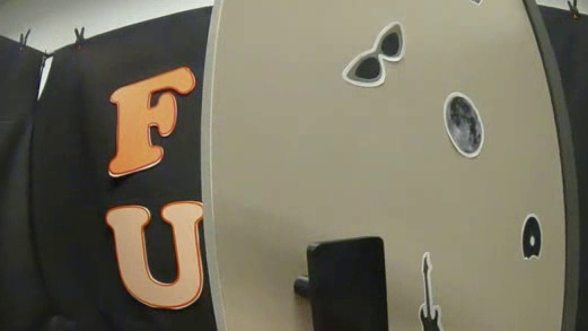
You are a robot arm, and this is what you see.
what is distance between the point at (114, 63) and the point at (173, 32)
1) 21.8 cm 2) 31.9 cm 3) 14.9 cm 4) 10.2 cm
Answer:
1) 21.8 cm
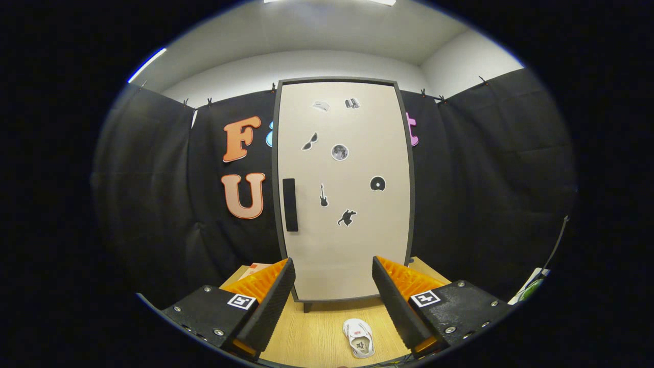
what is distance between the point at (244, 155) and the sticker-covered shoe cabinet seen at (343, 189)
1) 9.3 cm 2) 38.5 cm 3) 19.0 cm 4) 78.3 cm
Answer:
4) 78.3 cm
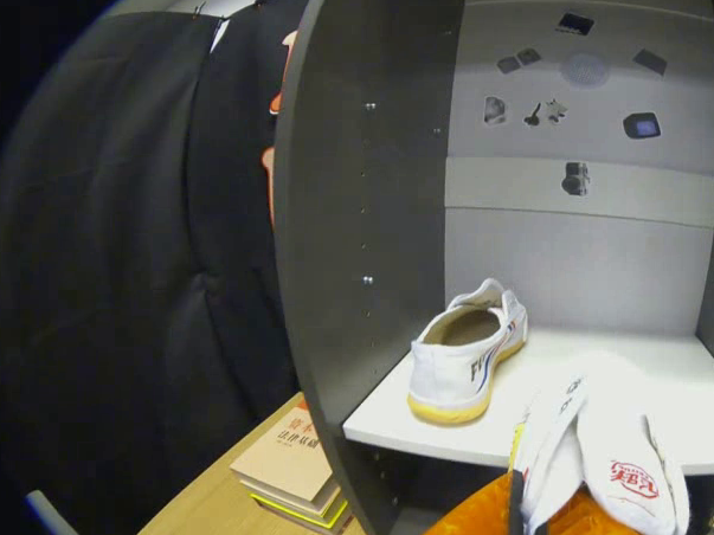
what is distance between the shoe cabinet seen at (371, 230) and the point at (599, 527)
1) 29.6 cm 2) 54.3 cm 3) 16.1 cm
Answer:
1) 29.6 cm
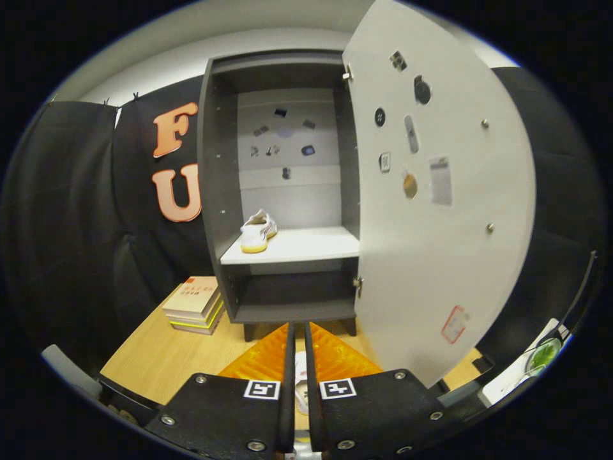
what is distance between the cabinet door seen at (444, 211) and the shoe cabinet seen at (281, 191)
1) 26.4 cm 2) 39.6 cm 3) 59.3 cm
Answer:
3) 59.3 cm
